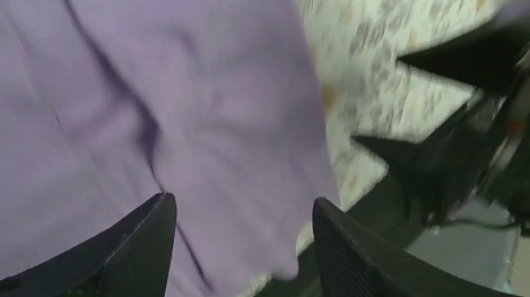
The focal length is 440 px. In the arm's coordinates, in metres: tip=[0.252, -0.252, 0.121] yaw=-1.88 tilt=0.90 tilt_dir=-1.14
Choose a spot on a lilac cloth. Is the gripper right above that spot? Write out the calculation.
Lilac cloth: pixel (101, 53)
Spot straight below the gripper: (106, 140)
Error right in the picture ≈ 0.000 m
Error up in the picture ≈ 0.042 m
Picture right, in the arm's axes = (cos(yaw), sin(yaw)) = (cos(-1.88), sin(-1.88)) = (-0.304, -0.953)
Picture up, in the arm's axes = (-sin(yaw), cos(yaw)) = (0.953, -0.304)
Move = error right × picture right + error up × picture up = 0.000 × (-0.304, -0.953) + 0.042 × (0.953, -0.304) = (0.040, -0.013) m
Target = tip + move = (0.252, -0.252) + (0.040, -0.013) = (0.292, -0.265) m
Length of the move = √(0.040² + (-0.013)²) = 0.042 m
Lined up (within 0.02 m)? 0.042 ≥ 0.02, so no
